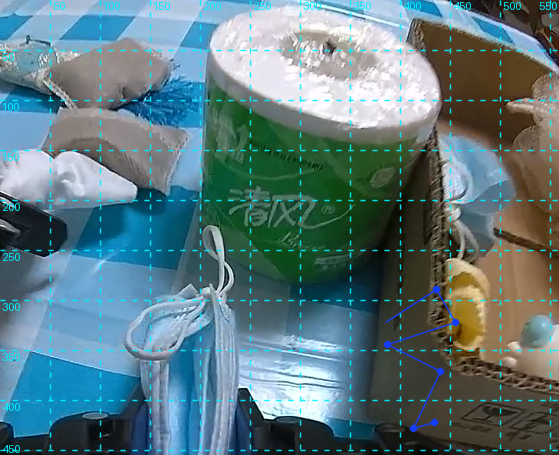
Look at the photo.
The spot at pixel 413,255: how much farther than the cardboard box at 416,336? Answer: 3 cm.
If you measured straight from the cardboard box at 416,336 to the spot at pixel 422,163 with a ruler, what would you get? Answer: 8 cm.
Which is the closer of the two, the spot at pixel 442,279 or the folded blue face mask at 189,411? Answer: The folded blue face mask at 189,411.
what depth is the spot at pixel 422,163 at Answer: 20 cm.
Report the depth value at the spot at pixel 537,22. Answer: 303 cm.
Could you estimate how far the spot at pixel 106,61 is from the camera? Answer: 30 cm.
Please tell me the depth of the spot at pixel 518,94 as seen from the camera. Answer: 31 cm.
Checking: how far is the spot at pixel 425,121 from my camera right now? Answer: 17 cm.
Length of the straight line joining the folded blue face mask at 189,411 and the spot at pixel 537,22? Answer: 400 cm.
